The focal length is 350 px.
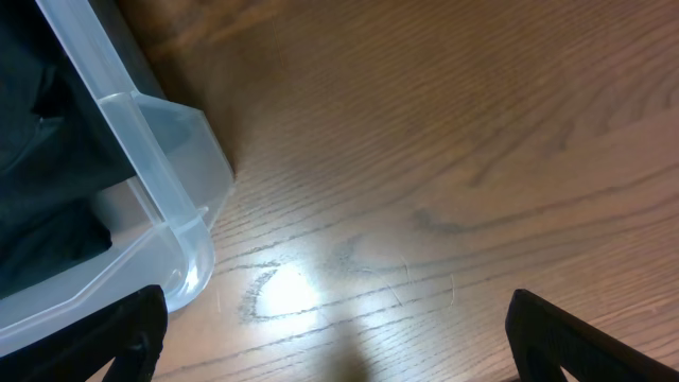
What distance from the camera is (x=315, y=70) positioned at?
25.5cm

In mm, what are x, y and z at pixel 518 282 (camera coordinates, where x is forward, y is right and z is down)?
(304, 162, 83)

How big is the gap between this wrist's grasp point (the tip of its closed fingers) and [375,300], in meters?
0.220

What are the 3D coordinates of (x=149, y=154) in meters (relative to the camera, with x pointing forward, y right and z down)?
(0.137, -0.075, -0.014)

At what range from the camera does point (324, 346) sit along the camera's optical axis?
312mm

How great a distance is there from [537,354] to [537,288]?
263mm

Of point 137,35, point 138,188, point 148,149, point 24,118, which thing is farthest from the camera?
point 138,188

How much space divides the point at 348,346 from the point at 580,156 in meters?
0.256

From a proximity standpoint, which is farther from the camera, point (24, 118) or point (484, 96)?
point (484, 96)

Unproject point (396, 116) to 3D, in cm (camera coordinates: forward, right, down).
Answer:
(26.5, 4.6, -5.6)

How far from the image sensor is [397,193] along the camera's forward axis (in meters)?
0.280

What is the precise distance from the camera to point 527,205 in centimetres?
28.7

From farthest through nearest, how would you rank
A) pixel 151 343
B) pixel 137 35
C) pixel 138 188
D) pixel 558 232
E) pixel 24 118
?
pixel 558 232 → pixel 138 188 → pixel 137 35 → pixel 24 118 → pixel 151 343

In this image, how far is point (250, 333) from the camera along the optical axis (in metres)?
0.306

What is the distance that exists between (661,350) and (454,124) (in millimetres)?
307

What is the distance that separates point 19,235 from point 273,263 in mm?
178

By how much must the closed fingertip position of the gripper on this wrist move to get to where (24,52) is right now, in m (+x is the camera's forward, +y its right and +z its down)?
(0.064, -0.144, -0.098)

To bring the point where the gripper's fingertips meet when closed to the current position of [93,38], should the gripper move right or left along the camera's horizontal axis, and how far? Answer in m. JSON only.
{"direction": "left", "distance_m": 0.106}

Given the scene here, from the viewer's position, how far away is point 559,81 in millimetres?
263

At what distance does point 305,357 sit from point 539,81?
0.305m

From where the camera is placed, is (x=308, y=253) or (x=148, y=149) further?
(x=308, y=253)

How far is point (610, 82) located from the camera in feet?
0.868

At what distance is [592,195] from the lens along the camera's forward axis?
287mm

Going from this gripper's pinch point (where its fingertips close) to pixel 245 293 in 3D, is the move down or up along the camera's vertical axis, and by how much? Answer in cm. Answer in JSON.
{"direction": "down", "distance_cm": 5.5}

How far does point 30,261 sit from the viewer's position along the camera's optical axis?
0.247 meters

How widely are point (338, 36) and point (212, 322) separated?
0.259m

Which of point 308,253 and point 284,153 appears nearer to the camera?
point 284,153
